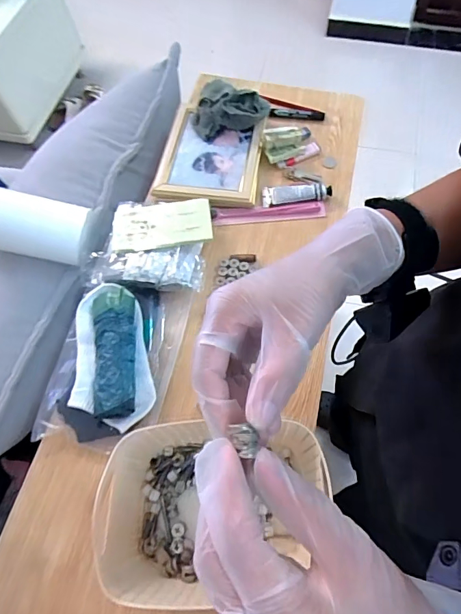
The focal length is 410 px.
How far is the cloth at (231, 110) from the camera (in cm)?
68.9
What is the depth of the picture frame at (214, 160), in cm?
68.5
